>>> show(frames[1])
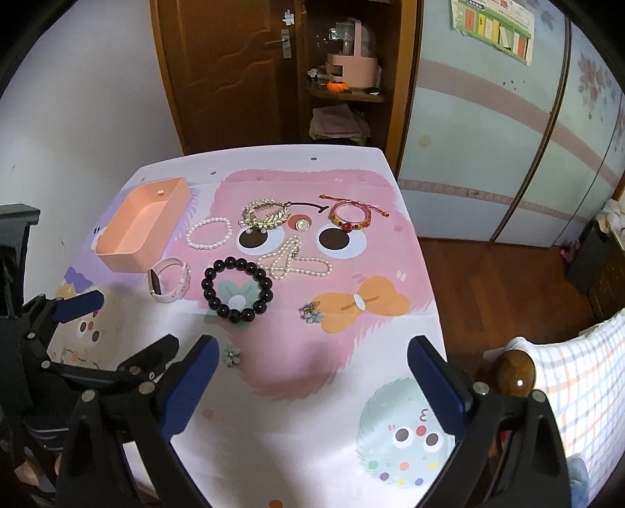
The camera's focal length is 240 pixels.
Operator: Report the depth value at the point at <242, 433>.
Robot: Approx. 17.8 centimeters.
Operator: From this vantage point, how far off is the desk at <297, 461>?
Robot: Approx. 16.3 centimeters.
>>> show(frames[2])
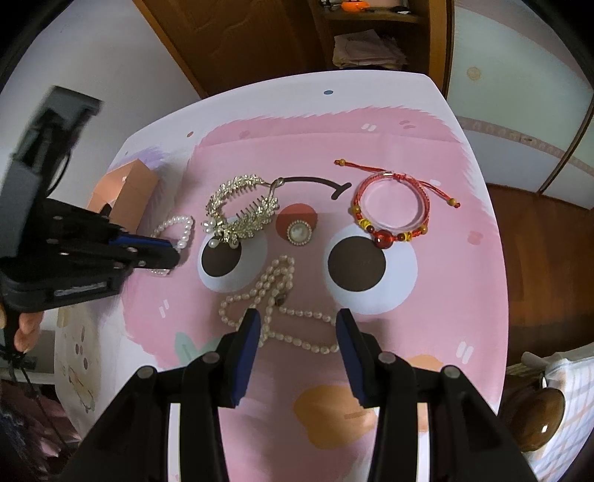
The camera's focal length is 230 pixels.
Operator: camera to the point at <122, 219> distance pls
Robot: Approx. 21.2 centimeters.
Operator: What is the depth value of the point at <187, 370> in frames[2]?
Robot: Approx. 6.6 centimeters.
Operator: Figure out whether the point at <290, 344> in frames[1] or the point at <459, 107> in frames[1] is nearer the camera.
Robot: The point at <290, 344> in frames[1].
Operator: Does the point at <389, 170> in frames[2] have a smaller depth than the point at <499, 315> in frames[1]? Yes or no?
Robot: Yes.
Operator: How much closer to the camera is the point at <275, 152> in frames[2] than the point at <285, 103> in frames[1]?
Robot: 97.2 centimeters.
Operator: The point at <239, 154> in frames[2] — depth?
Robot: Approx. 23.0 centimeters.
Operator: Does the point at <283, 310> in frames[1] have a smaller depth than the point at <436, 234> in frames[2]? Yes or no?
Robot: No.
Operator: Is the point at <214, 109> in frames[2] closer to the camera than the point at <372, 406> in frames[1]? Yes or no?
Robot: No.
